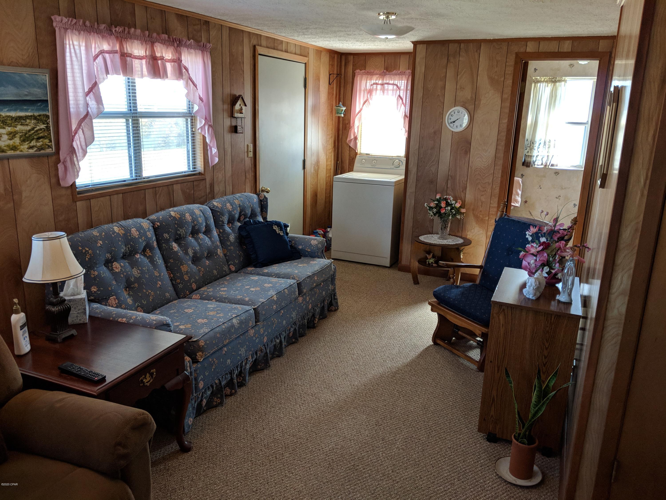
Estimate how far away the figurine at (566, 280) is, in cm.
246.9
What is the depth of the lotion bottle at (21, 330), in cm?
220.5
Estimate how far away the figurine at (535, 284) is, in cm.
253.4
